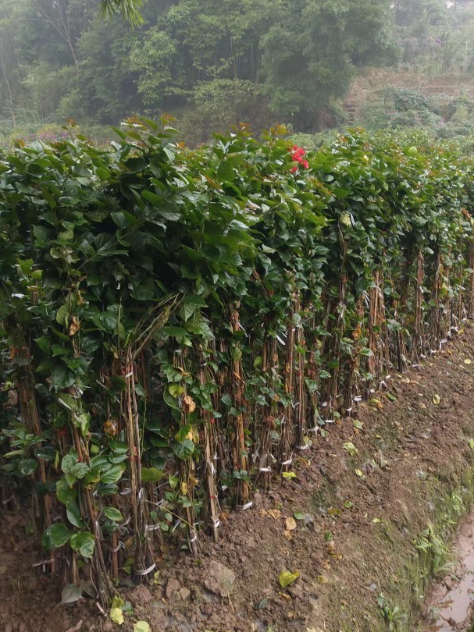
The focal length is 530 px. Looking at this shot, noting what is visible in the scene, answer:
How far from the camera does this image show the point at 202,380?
7.37 ft

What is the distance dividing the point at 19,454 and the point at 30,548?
41 cm

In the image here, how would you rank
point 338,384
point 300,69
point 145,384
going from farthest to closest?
point 300,69
point 338,384
point 145,384

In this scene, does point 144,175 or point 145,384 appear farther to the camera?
point 145,384

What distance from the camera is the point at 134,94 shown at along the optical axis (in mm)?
27541

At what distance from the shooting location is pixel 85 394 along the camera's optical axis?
2.00 m

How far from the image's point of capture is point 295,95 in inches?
851

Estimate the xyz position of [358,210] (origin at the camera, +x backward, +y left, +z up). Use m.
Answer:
(-3.20, -0.73, 0.64)

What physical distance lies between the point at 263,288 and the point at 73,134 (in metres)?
1.07

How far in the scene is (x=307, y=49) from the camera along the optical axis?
814 inches

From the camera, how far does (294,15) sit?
829 inches

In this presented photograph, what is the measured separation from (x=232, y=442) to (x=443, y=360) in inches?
112

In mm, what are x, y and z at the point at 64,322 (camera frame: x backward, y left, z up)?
(-1703, 550, -21)

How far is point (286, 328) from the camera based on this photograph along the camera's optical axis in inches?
112

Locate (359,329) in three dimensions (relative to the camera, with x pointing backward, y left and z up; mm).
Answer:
(-3512, -809, -89)

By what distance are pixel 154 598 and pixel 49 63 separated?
114 ft

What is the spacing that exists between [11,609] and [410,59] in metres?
33.4

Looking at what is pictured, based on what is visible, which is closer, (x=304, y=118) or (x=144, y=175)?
(x=144, y=175)

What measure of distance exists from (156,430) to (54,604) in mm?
759

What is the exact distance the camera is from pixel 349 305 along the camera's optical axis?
11.3ft

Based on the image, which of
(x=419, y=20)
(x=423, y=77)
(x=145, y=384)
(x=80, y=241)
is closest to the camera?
(x=80, y=241)

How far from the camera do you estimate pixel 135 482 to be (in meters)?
2.07

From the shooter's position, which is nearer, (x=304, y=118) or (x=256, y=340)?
(x=256, y=340)
